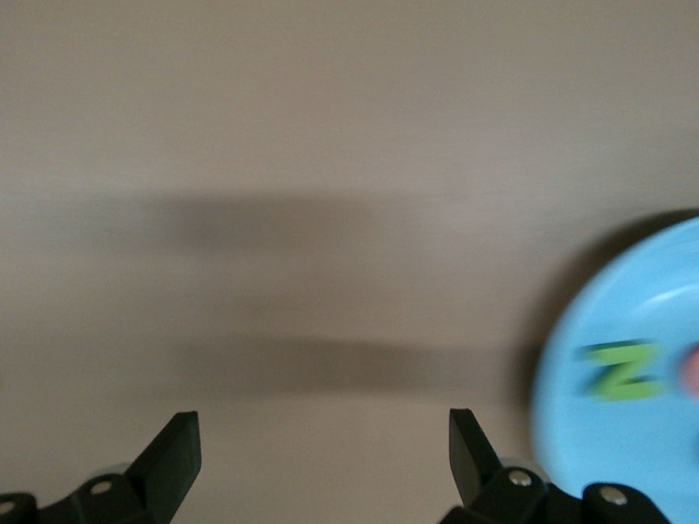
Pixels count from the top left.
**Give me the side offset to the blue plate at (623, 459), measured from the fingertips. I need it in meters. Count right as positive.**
+0.157

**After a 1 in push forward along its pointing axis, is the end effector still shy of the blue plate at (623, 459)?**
yes

